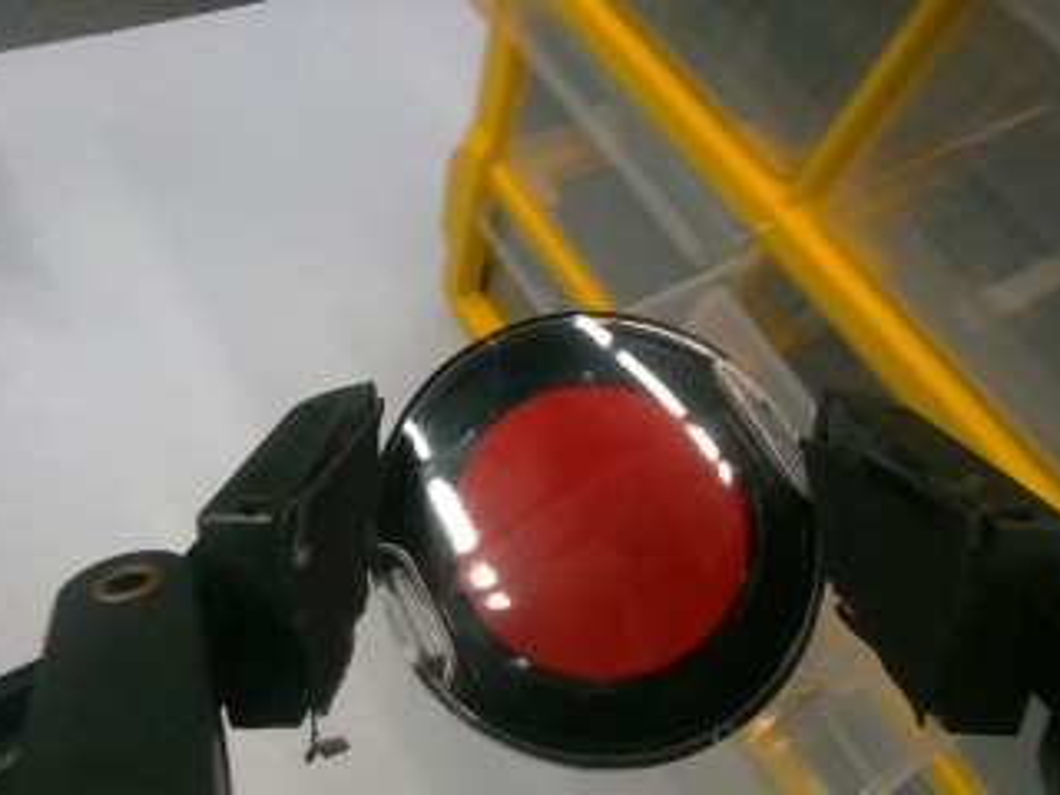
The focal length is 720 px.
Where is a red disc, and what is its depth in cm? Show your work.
Location: (604, 551)
Endpoints: (601, 385), (601, 677)
Size in the image = 677 - 385 = 292 px
Physical size ≈ 3.4 cm
Depth = focal length × physical size / size in the image = 720 × 3.4 / 292 = 8.4 cm
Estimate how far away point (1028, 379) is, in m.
0.163
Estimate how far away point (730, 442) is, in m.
0.088
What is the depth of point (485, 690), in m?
0.078
